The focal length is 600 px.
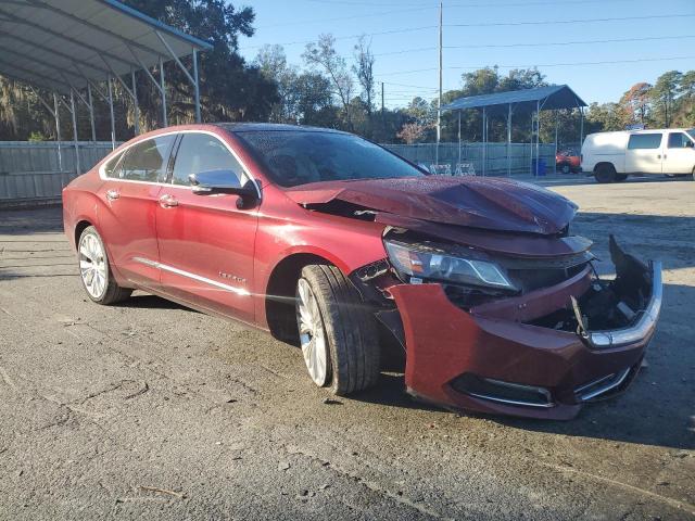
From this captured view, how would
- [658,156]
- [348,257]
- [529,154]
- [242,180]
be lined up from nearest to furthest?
1. [348,257]
2. [242,180]
3. [658,156]
4. [529,154]

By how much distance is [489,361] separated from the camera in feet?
8.98

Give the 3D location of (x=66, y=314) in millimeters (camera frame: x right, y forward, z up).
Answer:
(-2537, 5387, -486)

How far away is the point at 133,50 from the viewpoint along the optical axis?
50.4 feet

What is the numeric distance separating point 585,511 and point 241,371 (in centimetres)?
227

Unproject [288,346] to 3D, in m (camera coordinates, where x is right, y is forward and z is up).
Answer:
(-0.44, 4.39, -0.64)

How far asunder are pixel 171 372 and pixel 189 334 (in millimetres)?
816

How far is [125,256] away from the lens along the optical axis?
16.8ft

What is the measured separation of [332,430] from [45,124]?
39566 millimetres

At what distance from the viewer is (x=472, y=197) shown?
3316mm

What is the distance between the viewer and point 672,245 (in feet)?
26.7

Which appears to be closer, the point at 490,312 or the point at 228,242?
the point at 490,312

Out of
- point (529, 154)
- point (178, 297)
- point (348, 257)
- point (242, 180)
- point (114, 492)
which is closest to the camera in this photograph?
point (114, 492)

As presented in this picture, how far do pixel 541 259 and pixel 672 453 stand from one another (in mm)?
1084

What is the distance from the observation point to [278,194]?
3.69 m

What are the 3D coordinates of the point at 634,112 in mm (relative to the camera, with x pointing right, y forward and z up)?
(30417, 63125, 15697)

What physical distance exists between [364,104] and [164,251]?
4749 centimetres

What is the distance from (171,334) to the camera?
4.71 meters

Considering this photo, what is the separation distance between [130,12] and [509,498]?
12.8 metres

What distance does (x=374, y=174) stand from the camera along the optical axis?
4285mm

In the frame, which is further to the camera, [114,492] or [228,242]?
[228,242]

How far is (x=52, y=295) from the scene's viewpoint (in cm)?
614

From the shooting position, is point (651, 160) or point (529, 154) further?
point (529, 154)
